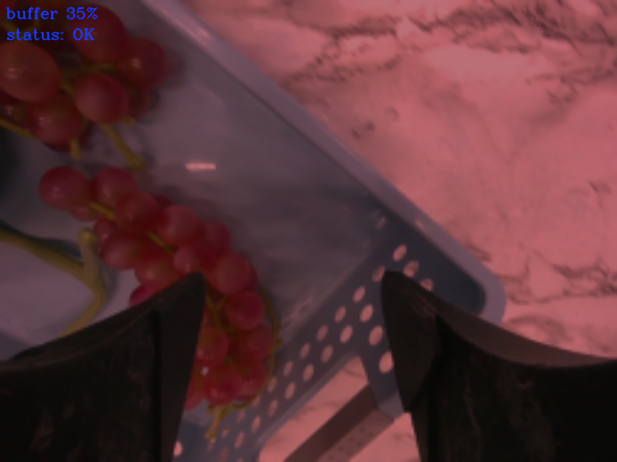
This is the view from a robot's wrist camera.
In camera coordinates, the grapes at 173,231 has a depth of 0.170 meters.
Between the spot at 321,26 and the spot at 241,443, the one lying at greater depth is the spot at 241,443.
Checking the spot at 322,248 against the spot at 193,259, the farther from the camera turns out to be the spot at 322,248.
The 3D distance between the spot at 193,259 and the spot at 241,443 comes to 0.106 meters.
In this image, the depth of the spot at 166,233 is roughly 0.170 meters.
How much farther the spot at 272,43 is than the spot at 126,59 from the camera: 0.022 meters.
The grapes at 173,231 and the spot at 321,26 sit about 0.112 meters from each other.
